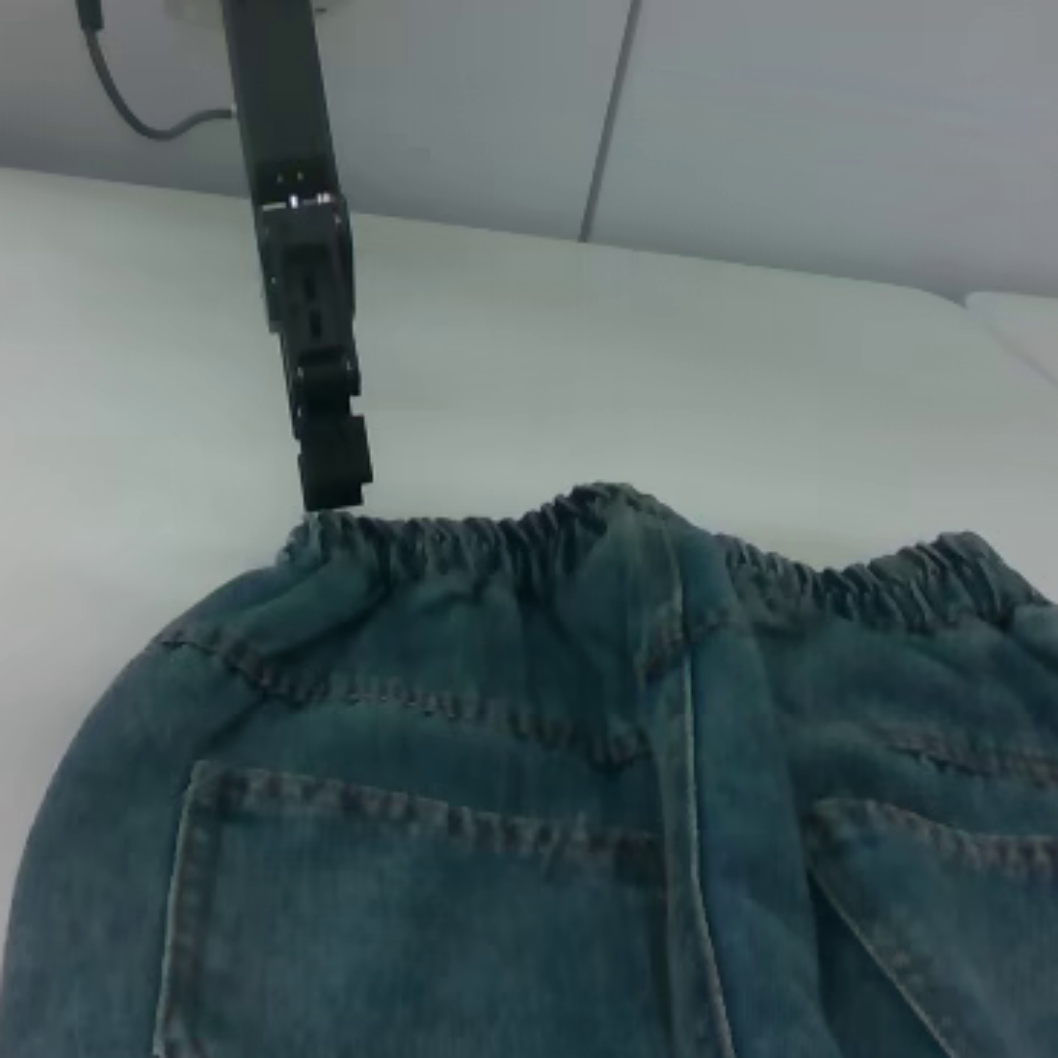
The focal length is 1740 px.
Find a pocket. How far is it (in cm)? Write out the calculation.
Pixel: (362, 932)
Endpoints: (169, 923), (663, 923)
Size in pixels = 663 - 169 = 494 px
Actual size ≈ 10.7 cm
Distance from the camera = focal length · actual size / size in pixels = 1740 · 10.7 / 494 = 37.7 cm
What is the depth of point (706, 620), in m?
0.441
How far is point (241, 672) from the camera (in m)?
0.427
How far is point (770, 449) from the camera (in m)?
0.674
